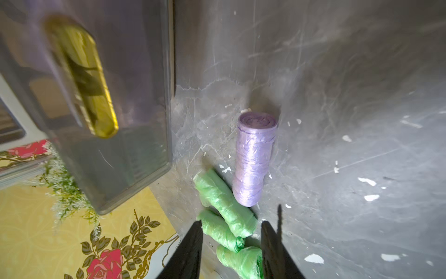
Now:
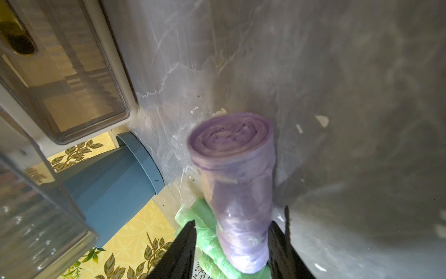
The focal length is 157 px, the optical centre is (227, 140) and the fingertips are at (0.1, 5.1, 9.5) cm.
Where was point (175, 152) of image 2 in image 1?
[198, 133]
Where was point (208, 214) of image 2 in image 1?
[217, 178]
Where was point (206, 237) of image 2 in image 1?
[215, 193]
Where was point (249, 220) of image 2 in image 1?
[259, 164]
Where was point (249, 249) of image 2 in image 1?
[253, 185]
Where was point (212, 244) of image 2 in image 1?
[219, 198]
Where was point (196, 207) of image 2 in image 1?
[209, 172]
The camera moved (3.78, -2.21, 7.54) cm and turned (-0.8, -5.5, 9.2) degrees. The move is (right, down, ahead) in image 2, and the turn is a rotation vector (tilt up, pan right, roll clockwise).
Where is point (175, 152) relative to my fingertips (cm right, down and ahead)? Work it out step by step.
In image 1: (198, 133)
Lens distortion: small
Without the rotation = (198, 133) rotated by (0.8, 5.5, -9.2) degrees = (212, 134)
Parallax in x = 212 − 175 = 37 px
Pixels from centre = 212 − 227 = -15 px
Depth = (focal length × move right − pixels from centre × move ahead) ÷ parallax = (157 × 3.78 − (-15) × 7.54) ÷ 37 = (593.46 − (-113.1)) ÷ 37 = 706.56 ÷ 37 = 19.1 cm
Right of the camera = (x − centre x) × depth ÷ focal length = (175 − 227) × 19.1 ÷ 157 = -6.3 cm
Down from the camera = (y − centre y) × depth ÷ focal length = (152 − 140) × 19.1 ÷ 157 = 1.5 cm
Offset = (right, down, depth) − fingertips = (-6.3, 1.5, 19.1) − (0.1, 5.1, 9.5) = (-6.4, -3.6, 9.6) cm
Between the fingers? no
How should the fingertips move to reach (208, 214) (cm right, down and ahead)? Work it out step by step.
In image 1: (217, 178)
Lens distortion: small
Without the rotation = (217, 178) rotated by (0.8, 5.5, -9.2) degrees = (238, 176)
Parallax in y = 176 − 214 = -38 px
Pixels from centre = 176 − 140 = 36 px
Depth = (focal length × move down − pixels from centre × move ahead) ÷ parallax = (157 × (-2.21) − 36 × 7.54) ÷ (-38) = (-346.97 − 271.44) ÷ (-38) = -618.41 ÷ (-38) = 16.3 cm
Right of the camera ≈ -2.0 cm
Down from the camera ≈ 7.2 cm
Offset = (right, down, depth) − fingertips = (-2.0, 7.2, 16.3) − (0.1, 5.1, 9.5) = (-2.1, 2.1, 6.8) cm
Between the fingers? no
